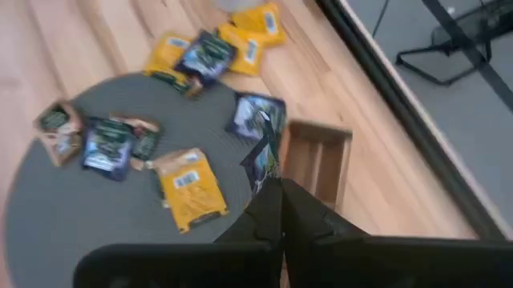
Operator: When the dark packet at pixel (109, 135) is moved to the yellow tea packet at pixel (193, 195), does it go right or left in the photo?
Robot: right
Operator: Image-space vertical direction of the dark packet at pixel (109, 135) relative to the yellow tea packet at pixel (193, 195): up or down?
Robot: up
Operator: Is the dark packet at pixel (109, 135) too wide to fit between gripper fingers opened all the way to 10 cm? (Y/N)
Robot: N
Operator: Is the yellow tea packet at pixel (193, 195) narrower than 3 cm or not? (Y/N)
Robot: N
